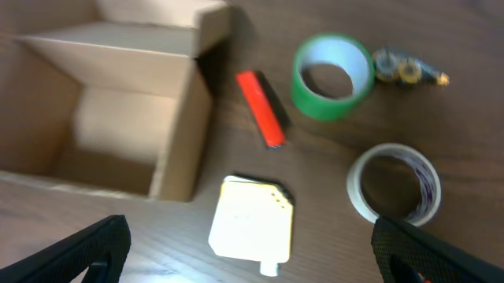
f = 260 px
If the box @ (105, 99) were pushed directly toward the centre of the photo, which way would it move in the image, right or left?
right
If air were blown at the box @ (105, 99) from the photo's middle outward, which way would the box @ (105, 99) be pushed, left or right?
left
